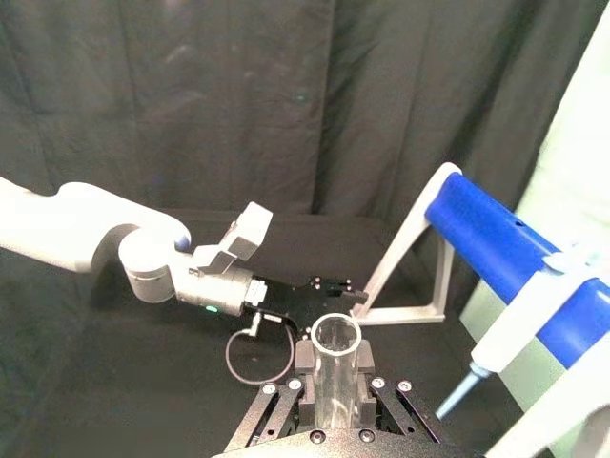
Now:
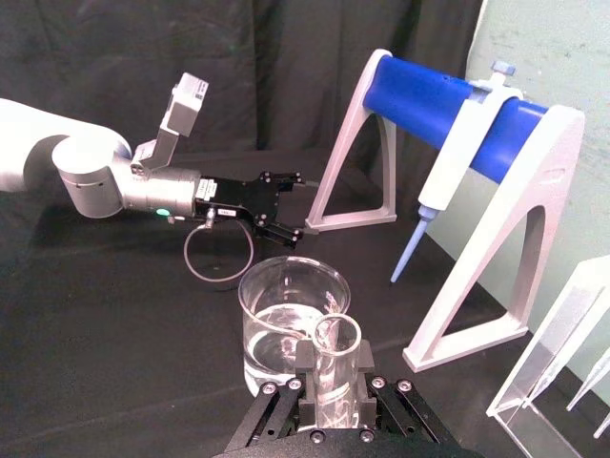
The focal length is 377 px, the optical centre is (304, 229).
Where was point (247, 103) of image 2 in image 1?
[307, 170]
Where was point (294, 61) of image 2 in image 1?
[359, 135]
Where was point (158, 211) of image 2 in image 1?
[207, 307]
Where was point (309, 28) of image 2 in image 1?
[378, 106]
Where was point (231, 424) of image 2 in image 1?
out of view
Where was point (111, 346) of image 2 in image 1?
[143, 441]
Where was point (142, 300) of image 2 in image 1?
[179, 388]
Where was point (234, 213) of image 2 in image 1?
[280, 320]
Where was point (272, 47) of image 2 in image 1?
[339, 121]
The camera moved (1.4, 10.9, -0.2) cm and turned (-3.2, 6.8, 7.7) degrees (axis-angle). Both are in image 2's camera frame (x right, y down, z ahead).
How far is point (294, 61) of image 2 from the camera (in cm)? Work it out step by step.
In image 1: (359, 135)
Lens distortion: small
Without the rotation = (359, 135) rotated by (3.2, -6.8, -7.7) degrees = (300, 110)
Disparity in y = 110 − 61 = 49 px
Pixels from centre = 110 − 229 = -119 px
Depth = (focal length × move down − pixels from centre × move ahead) / disparity = (377 × 10.9 − (-119) × (-0.2)) / 49 = (4109.3 − 23.8) / 49 = 4085.5 / 49 = 83.4 cm
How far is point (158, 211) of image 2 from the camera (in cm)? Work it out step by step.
In image 1: (207, 307)
Lens distortion: small
Without the rotation = (207, 307) rotated by (3.2, -6.8, -7.7) degrees = (169, 303)
Disparity in y = 303 − 211 = 92 px
Pixels from centre = 303 − 229 = 74 px
Depth = (focal length × move down − pixels from centre × move ahead) / disparity = (377 × 10.9 − 74 × (-0.2)) / 92 = (4109.3 − (-14.8)) / 92 = 4124.1 / 92 = 44.8 cm
